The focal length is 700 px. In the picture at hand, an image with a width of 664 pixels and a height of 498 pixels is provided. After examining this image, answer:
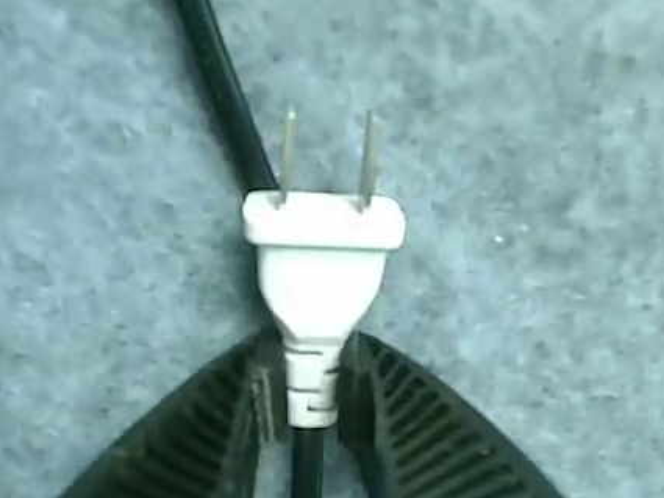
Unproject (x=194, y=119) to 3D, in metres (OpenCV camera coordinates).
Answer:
(-0.022, -0.021, 0.112)

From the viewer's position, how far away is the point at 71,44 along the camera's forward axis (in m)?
0.109

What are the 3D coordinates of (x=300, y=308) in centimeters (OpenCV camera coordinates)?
(-0.5, 0.9, 10.7)

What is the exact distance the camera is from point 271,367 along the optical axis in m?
0.108

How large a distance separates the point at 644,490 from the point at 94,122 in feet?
0.381

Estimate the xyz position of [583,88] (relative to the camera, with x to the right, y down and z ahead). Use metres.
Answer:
(0.041, -0.026, 0.111)

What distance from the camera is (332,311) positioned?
0.107 metres

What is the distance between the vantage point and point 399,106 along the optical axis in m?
0.112

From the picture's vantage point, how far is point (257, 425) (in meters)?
0.107

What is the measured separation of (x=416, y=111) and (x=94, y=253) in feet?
0.187

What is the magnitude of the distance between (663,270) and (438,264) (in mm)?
39

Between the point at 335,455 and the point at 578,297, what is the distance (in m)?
0.050

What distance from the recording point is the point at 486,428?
97mm

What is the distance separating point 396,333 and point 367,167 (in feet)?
0.101

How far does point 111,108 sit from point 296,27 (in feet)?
0.103

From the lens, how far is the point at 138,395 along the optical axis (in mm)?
123

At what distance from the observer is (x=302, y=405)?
114 mm

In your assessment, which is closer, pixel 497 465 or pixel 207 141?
pixel 497 465

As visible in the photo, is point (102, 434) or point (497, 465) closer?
point (497, 465)

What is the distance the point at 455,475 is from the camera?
0.296ft
